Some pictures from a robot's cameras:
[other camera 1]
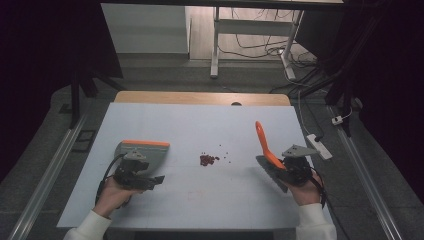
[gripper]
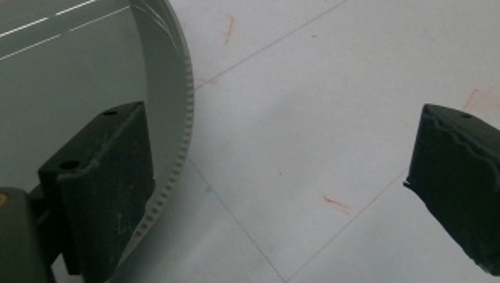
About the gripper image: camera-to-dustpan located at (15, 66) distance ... 15.8 centimeters
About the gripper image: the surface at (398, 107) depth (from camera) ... 18.0 centimeters
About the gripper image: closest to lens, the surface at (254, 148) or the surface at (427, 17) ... The surface at (254, 148)
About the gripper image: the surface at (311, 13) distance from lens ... 19.5 centimeters
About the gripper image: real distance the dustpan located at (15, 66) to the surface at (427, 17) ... 21.9 centimeters
